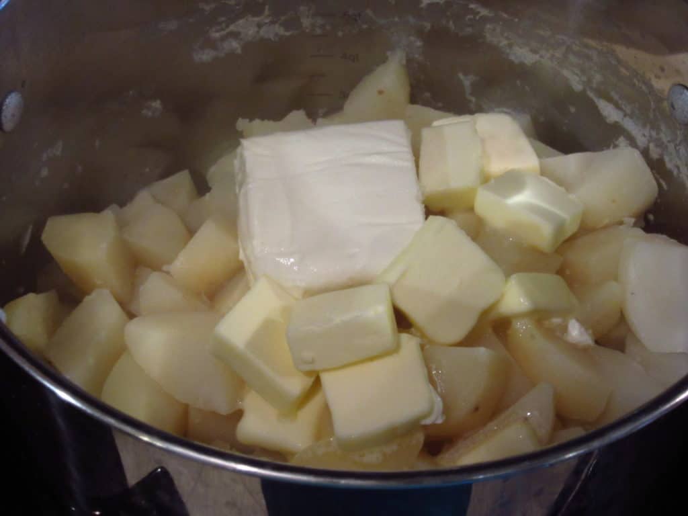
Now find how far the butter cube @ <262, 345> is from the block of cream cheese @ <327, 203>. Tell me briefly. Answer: It comes to 0.069 metres.
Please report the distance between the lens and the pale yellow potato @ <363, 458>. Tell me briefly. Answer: It's roughly 0.330 metres from the lens.
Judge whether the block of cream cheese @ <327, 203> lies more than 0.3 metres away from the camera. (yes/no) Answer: yes
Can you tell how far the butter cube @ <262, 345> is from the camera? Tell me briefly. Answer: Somewhere near 0.352 metres.
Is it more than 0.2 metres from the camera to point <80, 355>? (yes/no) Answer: yes
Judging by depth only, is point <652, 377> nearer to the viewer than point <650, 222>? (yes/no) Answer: yes
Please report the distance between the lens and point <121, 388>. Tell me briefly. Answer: Approximately 0.363 metres.
